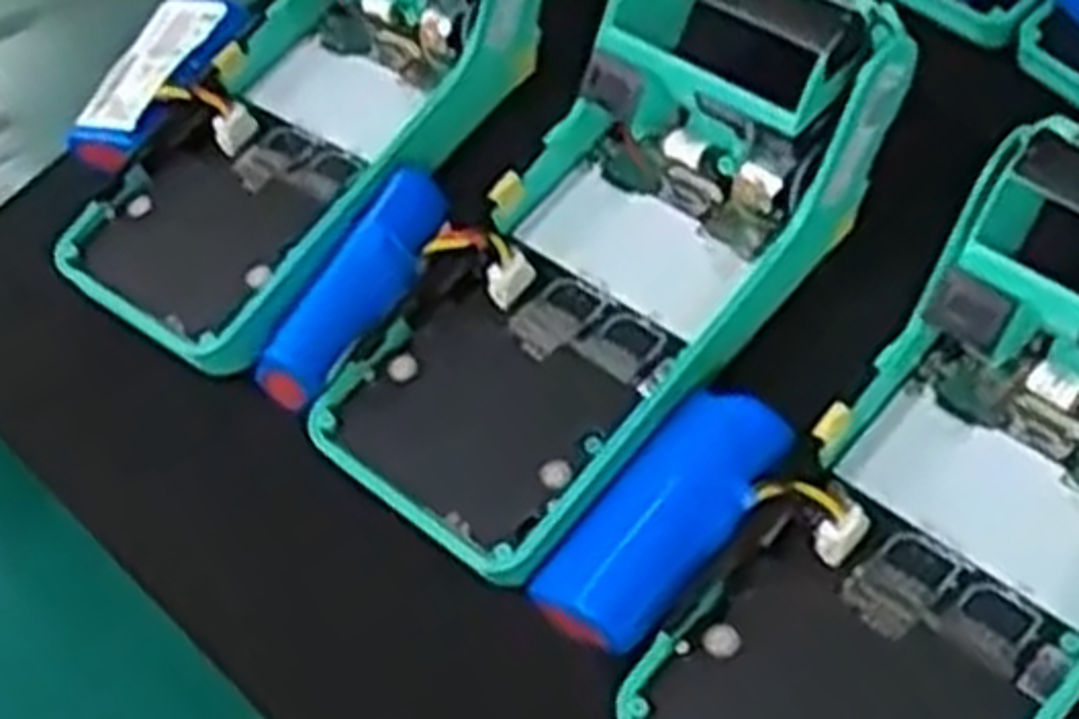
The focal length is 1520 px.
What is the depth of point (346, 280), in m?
0.40
